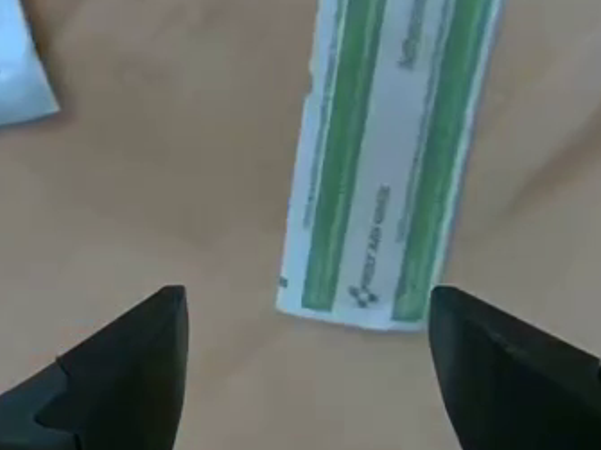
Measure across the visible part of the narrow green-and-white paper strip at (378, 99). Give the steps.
Real span ~ 3.3 cm
Edge pixels: (309, 89), (474, 113)
Span in pixels = sqrt((474 - 309)**2 + (113 - 89)**2) = 167 px
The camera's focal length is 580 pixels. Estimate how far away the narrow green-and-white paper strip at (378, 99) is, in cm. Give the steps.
Distance from the camera = focal length * real span / span in pixels = 580 * 3.3 / 167 = 11.5 cm
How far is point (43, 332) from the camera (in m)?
0.135
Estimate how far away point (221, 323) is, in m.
0.133
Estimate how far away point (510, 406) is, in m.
0.077
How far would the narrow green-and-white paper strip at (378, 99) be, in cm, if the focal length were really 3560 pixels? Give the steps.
Distance from the camera = focal length * real span / span in pixels = 3560 * 3.3 / 167 = 70.3 cm
